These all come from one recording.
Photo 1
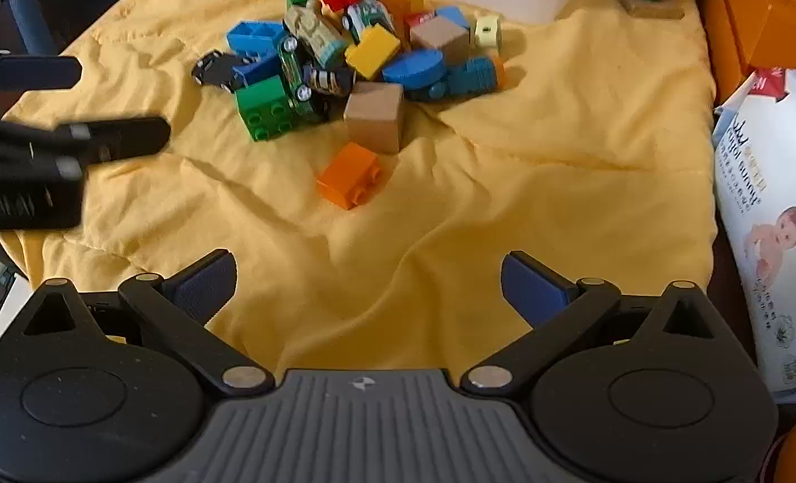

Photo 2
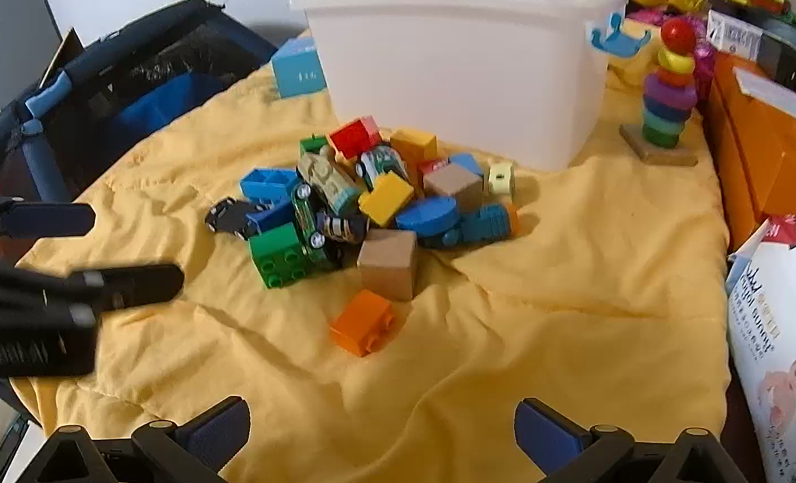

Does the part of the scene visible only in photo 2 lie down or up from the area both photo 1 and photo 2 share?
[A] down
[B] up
B
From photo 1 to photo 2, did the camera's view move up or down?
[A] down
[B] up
B
